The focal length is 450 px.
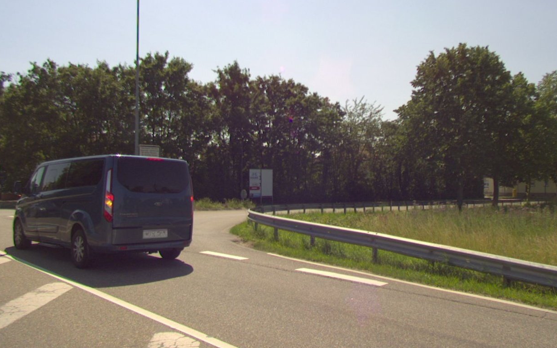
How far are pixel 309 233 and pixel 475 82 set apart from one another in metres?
30.8

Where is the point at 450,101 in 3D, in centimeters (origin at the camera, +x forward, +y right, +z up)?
(3708, 1439, 588)

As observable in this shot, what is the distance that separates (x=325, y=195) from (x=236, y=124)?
1492 cm

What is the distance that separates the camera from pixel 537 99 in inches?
1661

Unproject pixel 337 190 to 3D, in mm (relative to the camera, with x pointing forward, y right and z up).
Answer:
(51751, 6826, -1803)

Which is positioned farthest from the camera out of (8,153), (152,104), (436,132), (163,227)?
(8,153)

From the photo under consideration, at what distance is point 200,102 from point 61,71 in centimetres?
1109

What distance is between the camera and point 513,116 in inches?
1708

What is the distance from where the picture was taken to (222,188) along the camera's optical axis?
787 centimetres

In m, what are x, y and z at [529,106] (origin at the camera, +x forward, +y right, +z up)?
(40.40, 22.95, 6.03)

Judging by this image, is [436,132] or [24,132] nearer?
[24,132]

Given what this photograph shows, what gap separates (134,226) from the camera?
22.1ft

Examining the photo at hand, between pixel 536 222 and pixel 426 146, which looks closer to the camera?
pixel 536 222

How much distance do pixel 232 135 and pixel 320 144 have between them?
13532 mm

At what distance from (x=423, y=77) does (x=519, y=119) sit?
11.6 meters

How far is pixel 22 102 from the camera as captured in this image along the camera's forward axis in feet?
113

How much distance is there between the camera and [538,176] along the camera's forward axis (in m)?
42.5

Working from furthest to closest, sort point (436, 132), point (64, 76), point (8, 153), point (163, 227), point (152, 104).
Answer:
point (8, 153) > point (436, 132) > point (152, 104) > point (64, 76) > point (163, 227)

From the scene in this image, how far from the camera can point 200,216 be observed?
734 centimetres

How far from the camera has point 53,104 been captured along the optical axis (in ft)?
111

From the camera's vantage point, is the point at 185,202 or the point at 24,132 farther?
the point at 24,132

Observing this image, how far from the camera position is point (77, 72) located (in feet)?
114

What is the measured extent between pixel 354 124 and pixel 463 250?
41423mm
